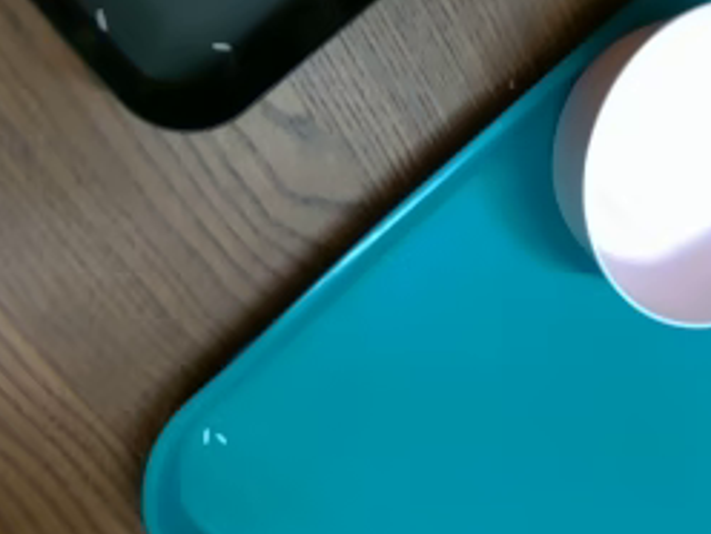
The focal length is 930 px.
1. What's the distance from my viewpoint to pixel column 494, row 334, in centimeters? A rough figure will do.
~37 cm
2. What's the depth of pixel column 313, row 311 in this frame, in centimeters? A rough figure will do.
~34 cm
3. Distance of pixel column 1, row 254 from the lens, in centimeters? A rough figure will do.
~31 cm
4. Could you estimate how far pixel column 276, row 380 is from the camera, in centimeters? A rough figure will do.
~35 cm
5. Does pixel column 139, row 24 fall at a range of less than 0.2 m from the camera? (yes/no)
No
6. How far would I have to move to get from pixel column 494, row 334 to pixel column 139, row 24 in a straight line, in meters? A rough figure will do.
~0.18 m
